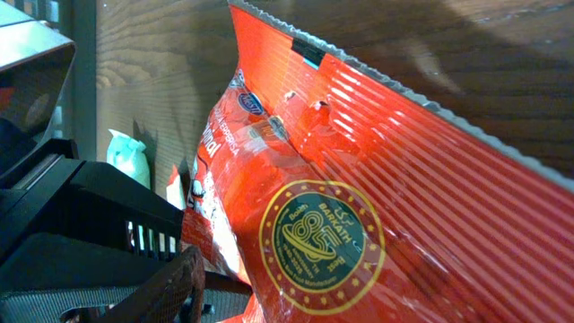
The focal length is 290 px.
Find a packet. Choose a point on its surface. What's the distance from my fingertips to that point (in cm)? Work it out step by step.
Where the fingertips would meet: at (283, 267), depth ≈ 9.5 cm
Packet: at (377, 198), depth ≈ 7.9 cm
Forward = object depth - fingertip depth = 7.9 - 9.5 = -1.6 cm
Right of the fingertips ≈ 2.5 cm
Down from the fingertips ≈ -2.4 cm
Distance = √(forward² + right² + down²) = √((-1.6)² + 2.5² + (-2.4)²) = 3.8 cm
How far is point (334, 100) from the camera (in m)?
0.092
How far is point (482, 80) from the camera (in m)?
0.074
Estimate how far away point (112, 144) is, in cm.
28.5
